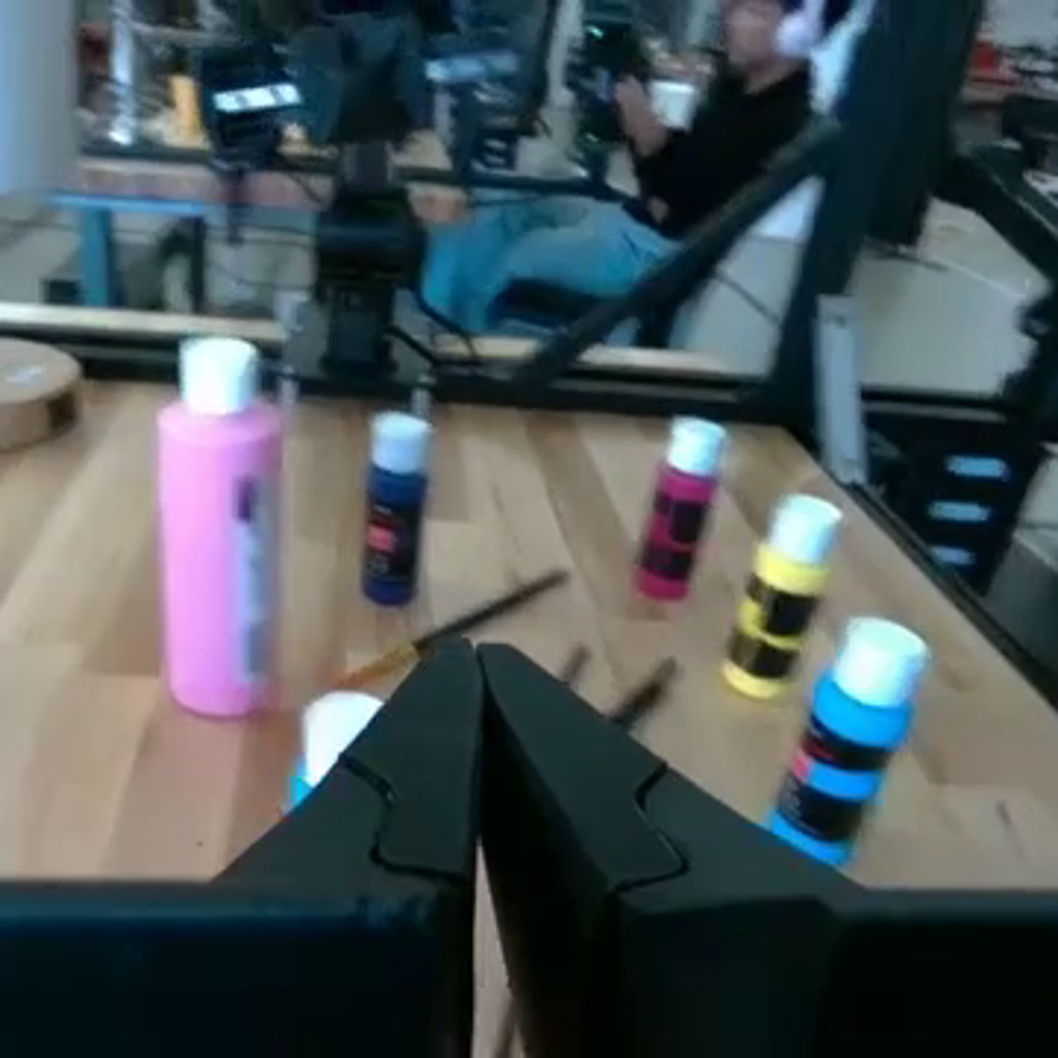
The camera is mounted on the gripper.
how wide the pink bottle located at (218, 427) is? Measure in millimeters. Number only. Answer: 46
Between the white cap located at (883, 656) and the pink bottle located at (218, 427), what's the distance? Measure in millimeters. Number only. Answer: 255
Can you tell how far the white cap located at (883, 656) is from the camera? Measure in millimeters. Number only. Answer: 333
